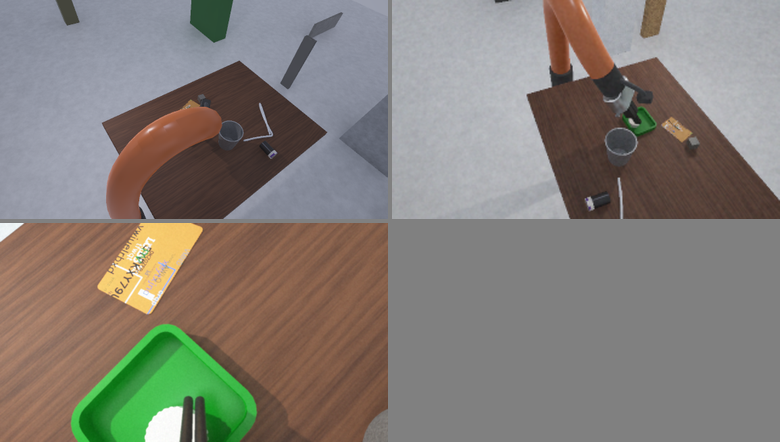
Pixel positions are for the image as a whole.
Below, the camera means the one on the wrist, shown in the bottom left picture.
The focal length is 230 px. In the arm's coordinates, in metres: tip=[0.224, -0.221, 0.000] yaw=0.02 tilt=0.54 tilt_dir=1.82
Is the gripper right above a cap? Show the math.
Cap: at (167, 426)
Where the gripper would land: (199, 411)
Offset right in the picture ≈ -0.017 m
Offset up in the picture ≈ -0.008 m
Picture right, in the arm's axes = (cos(yaw), sin(yaw)) = (cos(0.02), sin(0.02)) = (1.000, 0.020)
Picture up, in the arm's axes = (-sin(yaw), cos(yaw)) = (-0.020, 1.000)
Move = offset right × picture right + offset up × picture up = -0.017 × (1.000, 0.020) + (-0.008) × (-0.020, 1.000) = (-0.017, -0.008) m
Goal = tip + move = (0.224, -0.221) + (-0.017, -0.008) = (0.207, -0.229) m
Length of the move = √((-0.017)² + (-0.008)²) = 0.019 m
Lined up (within 0.02 m)? 0.019 < 0.02, so yes
